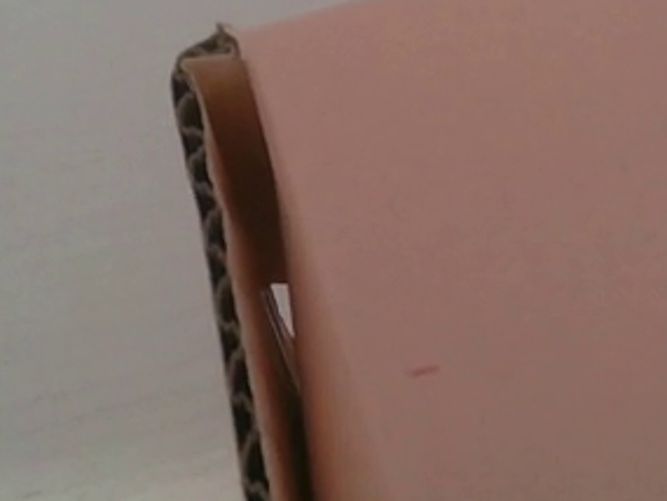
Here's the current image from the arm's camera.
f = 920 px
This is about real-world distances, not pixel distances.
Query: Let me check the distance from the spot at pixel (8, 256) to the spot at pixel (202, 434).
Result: Measured point to point, the spot at pixel (8, 256) and the spot at pixel (202, 434) are 0.043 m apart.
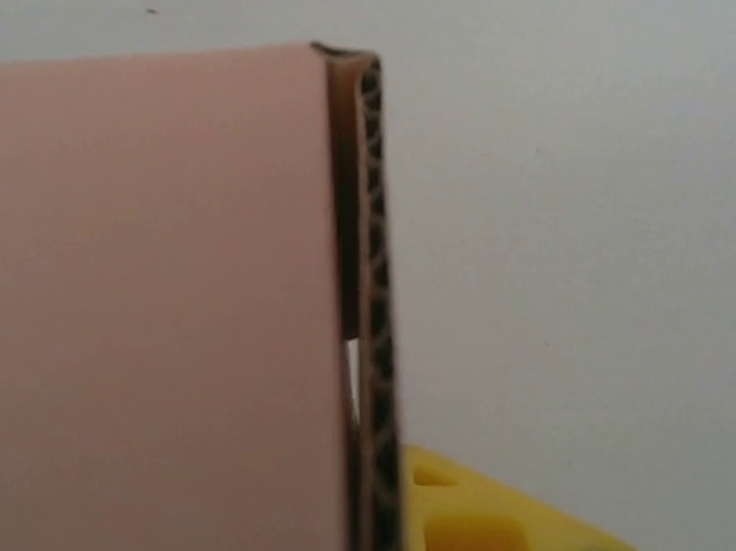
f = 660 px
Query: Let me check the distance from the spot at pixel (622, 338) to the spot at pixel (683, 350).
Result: Measured point to point, the spot at pixel (622, 338) and the spot at pixel (683, 350) are 0.012 m apart.
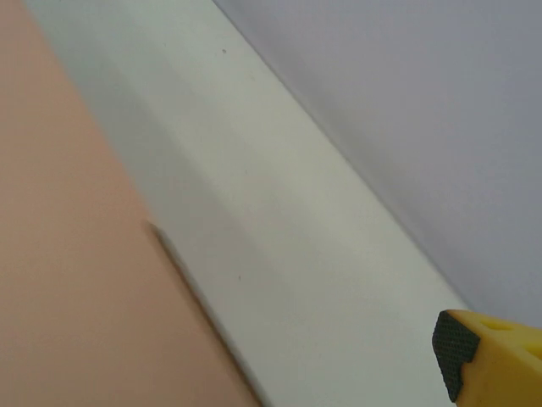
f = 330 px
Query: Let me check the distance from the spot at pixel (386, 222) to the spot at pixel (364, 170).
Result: Measured point to point, the spot at pixel (386, 222) and the spot at pixel (364, 170) are 0.079 m apart.
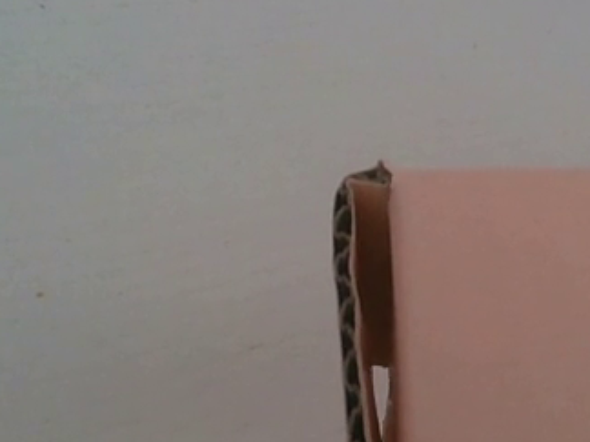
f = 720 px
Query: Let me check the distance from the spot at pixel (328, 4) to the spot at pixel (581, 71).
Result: Measured point to point, the spot at pixel (328, 4) and the spot at pixel (581, 71) are 0.075 m apart.
